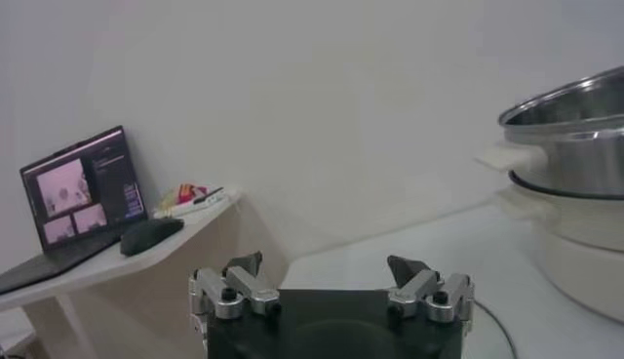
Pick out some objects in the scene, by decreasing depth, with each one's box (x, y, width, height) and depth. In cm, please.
- black laptop: [0, 126, 147, 169]; 85.0 cm
- white power strip: [154, 191, 73, 28]; 73.4 cm
- black computer mouse: [120, 219, 64, 37]; 51.3 cm
- white steamer pot: [534, 226, 90, 96]; 32.4 cm
- white steamer pot: [494, 184, 130, 68]; 29.5 cm

